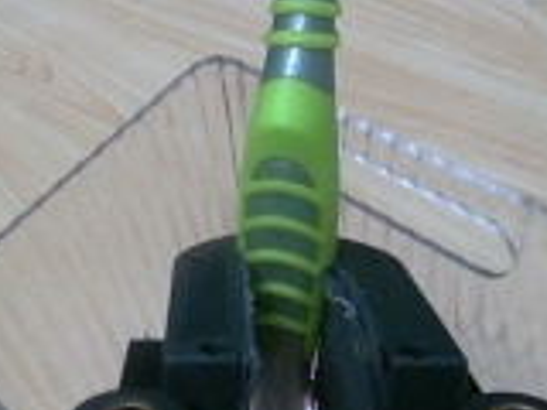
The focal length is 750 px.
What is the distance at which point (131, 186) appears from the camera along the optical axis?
0.570 ft

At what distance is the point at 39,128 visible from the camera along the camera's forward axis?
36.0 centimetres

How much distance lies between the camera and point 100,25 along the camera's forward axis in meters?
0.420

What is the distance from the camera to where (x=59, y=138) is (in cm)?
35.3

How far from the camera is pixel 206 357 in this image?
0.247 ft

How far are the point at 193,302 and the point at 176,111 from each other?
0.311 ft

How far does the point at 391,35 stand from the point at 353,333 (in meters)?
0.321

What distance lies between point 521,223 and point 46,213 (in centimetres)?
9.6

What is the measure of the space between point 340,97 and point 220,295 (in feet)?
0.910

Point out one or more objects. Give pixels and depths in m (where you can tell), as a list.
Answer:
- clear plastic container (528, 227)
- green-and-grey toothbrush (288, 182): 0.094 m

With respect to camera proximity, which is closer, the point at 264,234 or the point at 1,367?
the point at 264,234

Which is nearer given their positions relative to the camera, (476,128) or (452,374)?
(452,374)

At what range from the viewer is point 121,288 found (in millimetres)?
186

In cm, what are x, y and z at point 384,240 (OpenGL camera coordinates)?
(2.4, -0.8, -17.0)

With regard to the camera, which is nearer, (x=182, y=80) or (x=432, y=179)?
(x=432, y=179)

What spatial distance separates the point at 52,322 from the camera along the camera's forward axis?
0.172 metres

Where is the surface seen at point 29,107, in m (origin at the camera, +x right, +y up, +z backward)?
(-0.125, 0.049, -0.373)

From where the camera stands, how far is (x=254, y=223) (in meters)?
0.096
